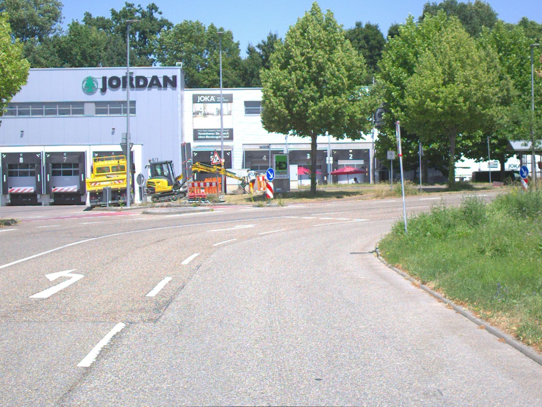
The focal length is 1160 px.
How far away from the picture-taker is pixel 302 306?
46.8ft

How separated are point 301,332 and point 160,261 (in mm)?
10114

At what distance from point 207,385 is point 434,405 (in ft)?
5.73

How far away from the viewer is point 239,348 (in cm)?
1068

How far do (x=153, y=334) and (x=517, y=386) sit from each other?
411cm

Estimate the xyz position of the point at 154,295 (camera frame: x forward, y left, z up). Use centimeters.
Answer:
(1537, 154, -121)

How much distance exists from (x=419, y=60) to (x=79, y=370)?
65608 mm

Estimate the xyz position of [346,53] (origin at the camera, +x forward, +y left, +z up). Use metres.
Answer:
(62.01, -4.03, 7.95)

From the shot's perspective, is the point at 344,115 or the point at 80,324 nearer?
the point at 80,324

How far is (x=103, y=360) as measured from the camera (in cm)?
997

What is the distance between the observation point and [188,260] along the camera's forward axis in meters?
21.9

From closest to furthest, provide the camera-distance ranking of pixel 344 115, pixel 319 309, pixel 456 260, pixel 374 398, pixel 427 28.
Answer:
pixel 374 398 < pixel 319 309 < pixel 456 260 < pixel 344 115 < pixel 427 28

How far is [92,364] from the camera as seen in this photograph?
31.6ft

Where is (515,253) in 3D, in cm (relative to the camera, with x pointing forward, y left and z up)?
(1858, -390, -79)

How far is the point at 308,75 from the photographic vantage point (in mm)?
61676

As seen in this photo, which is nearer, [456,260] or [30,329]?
[30,329]

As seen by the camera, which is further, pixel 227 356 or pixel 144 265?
pixel 144 265

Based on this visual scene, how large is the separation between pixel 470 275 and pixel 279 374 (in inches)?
290

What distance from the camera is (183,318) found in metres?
12.9

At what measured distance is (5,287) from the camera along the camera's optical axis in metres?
16.2

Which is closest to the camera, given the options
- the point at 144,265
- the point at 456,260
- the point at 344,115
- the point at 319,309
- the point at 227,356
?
the point at 227,356

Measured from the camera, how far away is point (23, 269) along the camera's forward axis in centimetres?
1929

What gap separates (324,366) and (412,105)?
212 ft
